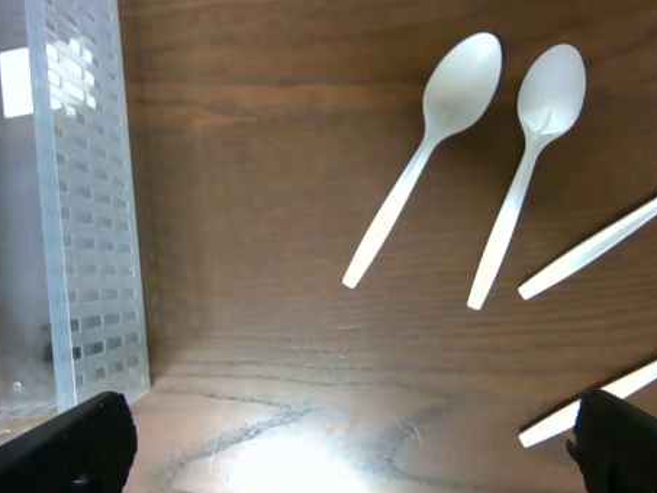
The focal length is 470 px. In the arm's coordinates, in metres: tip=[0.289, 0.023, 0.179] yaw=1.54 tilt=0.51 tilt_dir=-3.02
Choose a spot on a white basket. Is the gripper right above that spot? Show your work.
White basket: at (16, 334)
Going straight down, the gripper lands at: (372, 338)
Offset right in the image ≈ -0.227 m
Offset up in the image ≈ -0.001 m
Image right, in the arm's axes = (cos(yaw), sin(yaw)) = (cos(1.54), sin(1.54)) = (0.031, 1.000)
Image up, in the arm's axes = (-sin(yaw), cos(yaw)) = (-1.000, 0.031)
Move = offset right × image right + offset up × image up = -0.227 × (0.031, 1.000) + (-0.001) × (-1.000, 0.031) = (-0.006, -0.227) m
Goal = tip + move = (0.289, 0.023) + (-0.006, -0.227) = (0.283, -0.204) m
Length of the move = √((-0.006)² + (-0.227)²) = 0.227 m
Lined up (within 0.02 m)? 0.227 ≥ 0.02, so no
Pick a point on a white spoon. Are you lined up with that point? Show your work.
White spoon: at (467, 73)
Going straight down, the gripper lands at: (372, 338)
Offset right in the image ≈ 0.055 m
Offset up in the image ≈ 0.156 m
Image right, in the arm's axes = (cos(yaw), sin(yaw)) = (cos(1.54), sin(1.54)) = (0.031, 1.000)
Image up, in the arm's axes = (-sin(yaw), cos(yaw)) = (-1.000, 0.031)
Move = offset right × image right + offset up × image up = 0.055 × (0.031, 1.000) + 0.156 × (-1.000, 0.031) = (-0.154, 0.060) m
Goal = tip + move = (0.289, 0.023) + (-0.154, 0.060) = (0.135, 0.083) m
Length of the move = √((-0.154)² + 0.060²) = 0.165 m
Lined up (within 0.02 m)? 0.165 ≥ 0.02, so no
